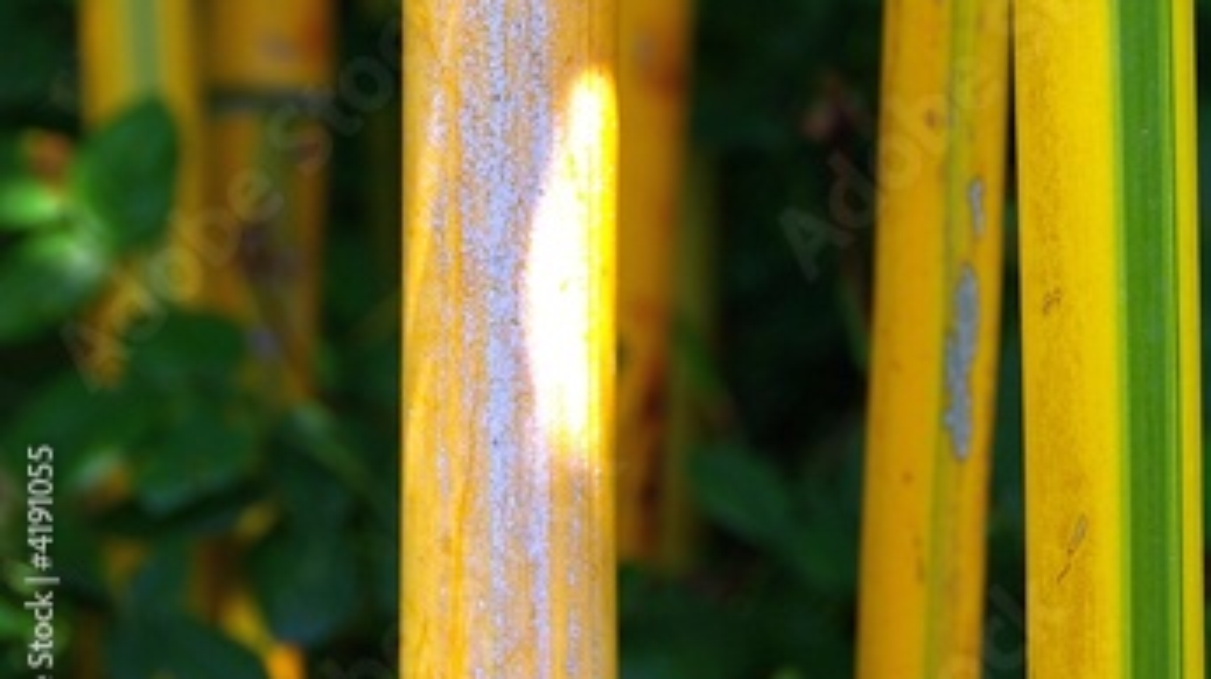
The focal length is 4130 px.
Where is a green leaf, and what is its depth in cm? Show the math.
Position in the image: (131, 173)
Endpoints: (120, 250), (141, 103)
Size in the image = √((141 − 120)² + (250 − 103)²) = 148 px
Physical size ≈ 4.3 cm
Distance from the camera = focal length × physical size / size in the image = 4130 × 4.3 / 148 = 120.0 cm
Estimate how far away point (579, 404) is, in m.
0.864
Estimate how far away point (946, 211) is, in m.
0.971
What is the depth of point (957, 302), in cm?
97.1
